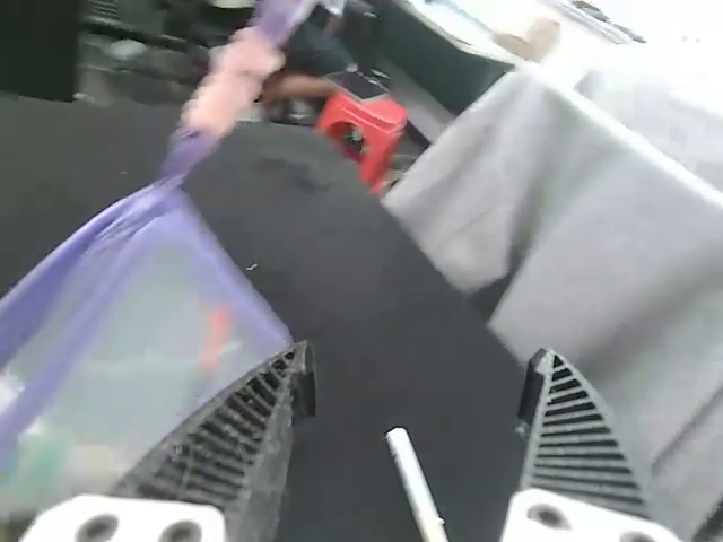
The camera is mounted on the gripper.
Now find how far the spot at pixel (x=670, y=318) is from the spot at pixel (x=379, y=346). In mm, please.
That's roughly 326 mm.
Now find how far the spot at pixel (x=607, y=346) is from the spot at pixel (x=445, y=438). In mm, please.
That's roughly 278 mm.
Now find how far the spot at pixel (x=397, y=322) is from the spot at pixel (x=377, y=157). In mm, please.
That's roughly 1188 mm.
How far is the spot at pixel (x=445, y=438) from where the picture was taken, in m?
That's 0.440 m.
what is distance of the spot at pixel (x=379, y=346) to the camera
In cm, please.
Somewhere near 48.8 cm.
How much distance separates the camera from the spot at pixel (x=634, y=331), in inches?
It's roughly 22.9 in from the lens.
